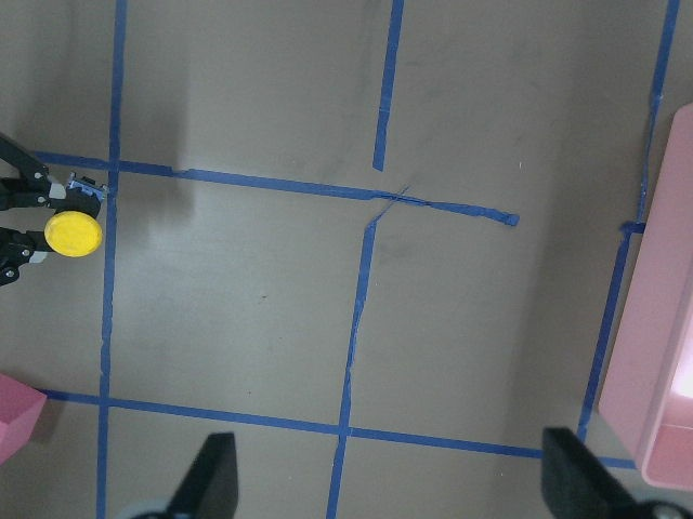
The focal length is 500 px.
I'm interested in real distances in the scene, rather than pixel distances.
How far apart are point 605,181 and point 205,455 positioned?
17.56 inches

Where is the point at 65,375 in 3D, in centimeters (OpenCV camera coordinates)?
(-28.7, 11.6, 50.9)

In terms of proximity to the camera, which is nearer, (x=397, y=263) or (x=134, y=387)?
(x=397, y=263)

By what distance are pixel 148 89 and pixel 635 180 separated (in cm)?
45.0

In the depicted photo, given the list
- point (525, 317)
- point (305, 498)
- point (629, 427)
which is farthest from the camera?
point (305, 498)

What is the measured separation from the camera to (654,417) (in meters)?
0.397

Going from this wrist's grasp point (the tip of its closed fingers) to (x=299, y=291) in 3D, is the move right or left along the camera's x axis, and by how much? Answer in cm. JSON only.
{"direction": "left", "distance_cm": 5.9}

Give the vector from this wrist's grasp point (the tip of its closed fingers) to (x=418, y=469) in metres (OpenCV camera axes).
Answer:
(0.061, 0.158, 0.359)

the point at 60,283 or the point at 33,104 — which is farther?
the point at 60,283

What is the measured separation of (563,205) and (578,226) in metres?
0.025

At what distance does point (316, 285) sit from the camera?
485mm

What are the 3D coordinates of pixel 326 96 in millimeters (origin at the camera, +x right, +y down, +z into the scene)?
(-19, -148, 451)

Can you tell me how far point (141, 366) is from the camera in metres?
0.505

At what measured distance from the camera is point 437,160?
46.0cm

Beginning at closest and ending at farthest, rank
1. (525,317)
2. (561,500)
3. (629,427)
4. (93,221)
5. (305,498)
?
(561,500), (93,221), (629,427), (525,317), (305,498)

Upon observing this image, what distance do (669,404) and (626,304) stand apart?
119mm

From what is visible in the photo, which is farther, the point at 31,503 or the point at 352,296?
the point at 31,503

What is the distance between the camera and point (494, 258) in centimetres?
47.6

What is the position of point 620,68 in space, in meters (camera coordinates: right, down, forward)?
(0.241, -0.170, 0.441)

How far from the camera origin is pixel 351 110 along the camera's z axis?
0.453 metres

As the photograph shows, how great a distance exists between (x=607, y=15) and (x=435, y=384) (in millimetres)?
370

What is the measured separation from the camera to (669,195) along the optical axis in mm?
433

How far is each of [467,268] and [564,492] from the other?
35.7cm

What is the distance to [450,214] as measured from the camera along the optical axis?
46.9cm

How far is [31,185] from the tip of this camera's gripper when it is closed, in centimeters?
33.0

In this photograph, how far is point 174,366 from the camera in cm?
50.4

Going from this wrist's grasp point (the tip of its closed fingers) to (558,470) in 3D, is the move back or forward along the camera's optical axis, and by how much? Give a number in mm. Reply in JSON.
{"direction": "back", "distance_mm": 27}
